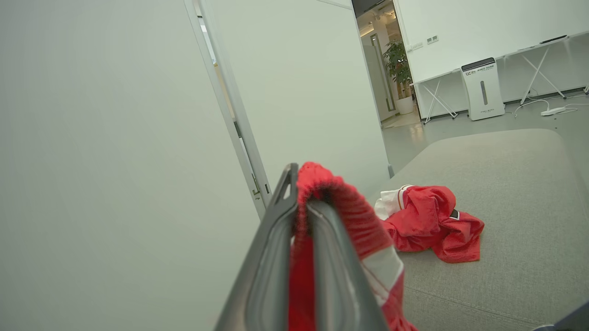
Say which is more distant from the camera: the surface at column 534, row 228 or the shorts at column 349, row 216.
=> surface at column 534, row 228
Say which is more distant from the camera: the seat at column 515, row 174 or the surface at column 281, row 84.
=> surface at column 281, row 84
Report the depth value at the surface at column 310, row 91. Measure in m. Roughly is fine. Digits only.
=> 1.00
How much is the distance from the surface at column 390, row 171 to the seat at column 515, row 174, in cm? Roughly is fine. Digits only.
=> 85
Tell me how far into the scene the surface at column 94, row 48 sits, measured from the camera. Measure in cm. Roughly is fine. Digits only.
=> 50
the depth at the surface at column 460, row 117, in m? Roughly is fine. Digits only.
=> 3.29
